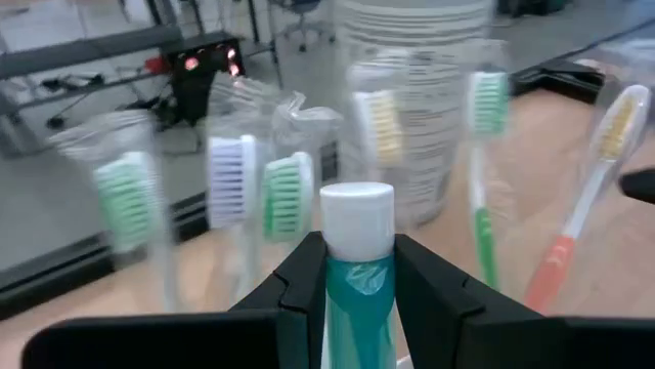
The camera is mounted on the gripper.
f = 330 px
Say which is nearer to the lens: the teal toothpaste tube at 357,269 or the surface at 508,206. The teal toothpaste tube at 357,269.
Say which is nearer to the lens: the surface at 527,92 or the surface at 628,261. The surface at 628,261.
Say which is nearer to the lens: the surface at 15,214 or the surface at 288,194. The surface at 288,194.
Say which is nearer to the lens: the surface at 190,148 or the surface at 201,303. The surface at 201,303.
